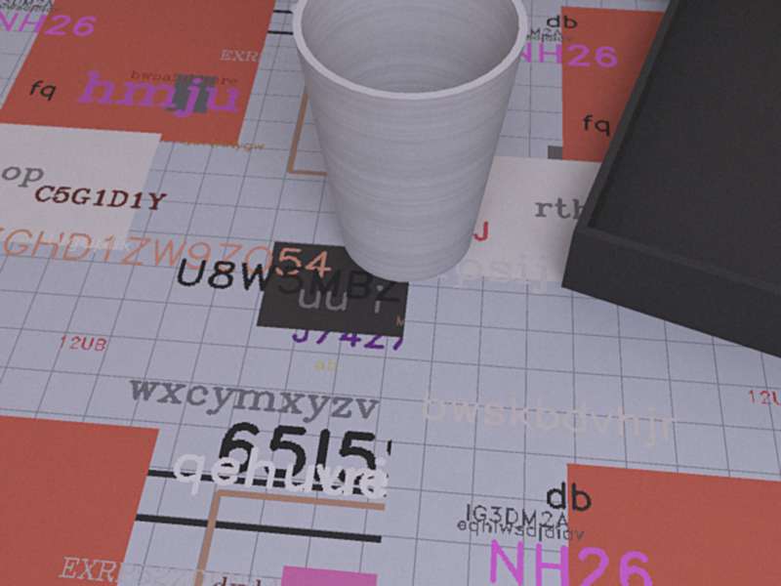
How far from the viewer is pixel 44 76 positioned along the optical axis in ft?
1.653

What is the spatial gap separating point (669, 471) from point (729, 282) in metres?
0.076

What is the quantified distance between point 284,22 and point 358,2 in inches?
6.31

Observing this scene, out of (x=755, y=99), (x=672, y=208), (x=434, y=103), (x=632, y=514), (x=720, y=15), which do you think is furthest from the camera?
(x=720, y=15)

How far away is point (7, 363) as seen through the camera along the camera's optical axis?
39.7 centimetres

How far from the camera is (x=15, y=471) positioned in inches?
14.49

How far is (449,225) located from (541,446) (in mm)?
95

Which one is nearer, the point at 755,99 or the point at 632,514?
the point at 632,514

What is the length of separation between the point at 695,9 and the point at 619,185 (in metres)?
0.144

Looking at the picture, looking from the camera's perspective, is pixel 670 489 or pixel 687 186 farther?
pixel 687 186

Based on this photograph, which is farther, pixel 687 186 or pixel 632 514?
pixel 687 186

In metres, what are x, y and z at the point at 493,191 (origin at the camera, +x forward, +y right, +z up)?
(0.453, 0.048, 0.047)

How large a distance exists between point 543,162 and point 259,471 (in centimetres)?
20.3

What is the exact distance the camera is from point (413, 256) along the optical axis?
40.4 centimetres

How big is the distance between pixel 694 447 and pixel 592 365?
51 mm

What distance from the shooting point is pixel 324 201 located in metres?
0.450

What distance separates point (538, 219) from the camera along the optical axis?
1.453ft

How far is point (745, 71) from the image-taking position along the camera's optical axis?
499 millimetres

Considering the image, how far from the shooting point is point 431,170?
35.6 cm

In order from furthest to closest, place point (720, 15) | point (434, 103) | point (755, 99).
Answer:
point (720, 15)
point (755, 99)
point (434, 103)

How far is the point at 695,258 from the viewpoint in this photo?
425 mm

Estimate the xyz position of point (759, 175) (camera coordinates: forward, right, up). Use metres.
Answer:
(0.455, 0.172, 0.055)

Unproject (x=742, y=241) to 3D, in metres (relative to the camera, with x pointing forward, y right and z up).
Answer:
(0.430, 0.155, 0.023)
